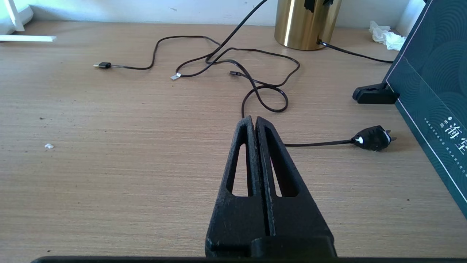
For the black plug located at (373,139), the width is 3.2 cm.
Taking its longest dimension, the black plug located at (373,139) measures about 4.5 cm.
